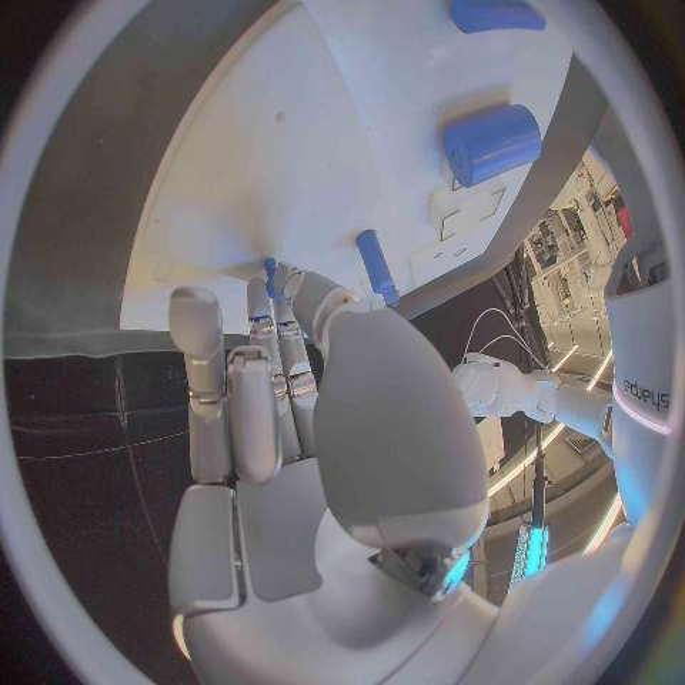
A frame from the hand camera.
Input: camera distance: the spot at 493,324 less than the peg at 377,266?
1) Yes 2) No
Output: 2)
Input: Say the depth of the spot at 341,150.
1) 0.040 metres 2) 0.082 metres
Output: 2)
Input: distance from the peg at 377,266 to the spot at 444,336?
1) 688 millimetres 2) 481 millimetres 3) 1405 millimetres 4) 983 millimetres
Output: 1)
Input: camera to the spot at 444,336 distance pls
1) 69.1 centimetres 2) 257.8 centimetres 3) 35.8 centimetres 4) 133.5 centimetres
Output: 1)
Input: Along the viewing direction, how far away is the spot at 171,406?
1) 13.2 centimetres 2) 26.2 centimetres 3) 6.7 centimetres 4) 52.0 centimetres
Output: 4)
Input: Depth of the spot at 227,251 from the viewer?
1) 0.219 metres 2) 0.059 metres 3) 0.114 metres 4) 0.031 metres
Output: 3)
